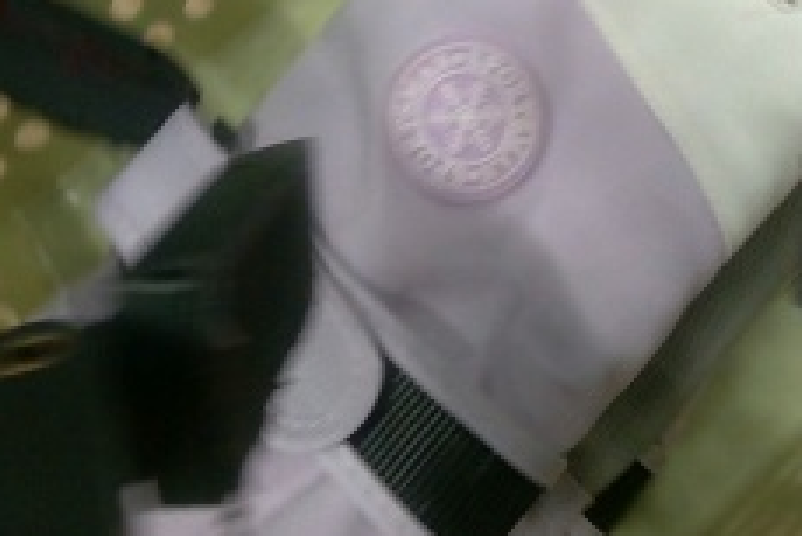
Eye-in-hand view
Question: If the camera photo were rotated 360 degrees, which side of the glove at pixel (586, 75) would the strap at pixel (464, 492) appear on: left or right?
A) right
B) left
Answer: B

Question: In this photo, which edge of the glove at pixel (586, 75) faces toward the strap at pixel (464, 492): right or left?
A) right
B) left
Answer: B

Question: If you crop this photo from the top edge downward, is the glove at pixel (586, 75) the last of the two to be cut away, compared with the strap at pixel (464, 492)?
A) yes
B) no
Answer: B

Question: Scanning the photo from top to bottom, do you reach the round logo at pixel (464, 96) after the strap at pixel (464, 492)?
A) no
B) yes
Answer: A

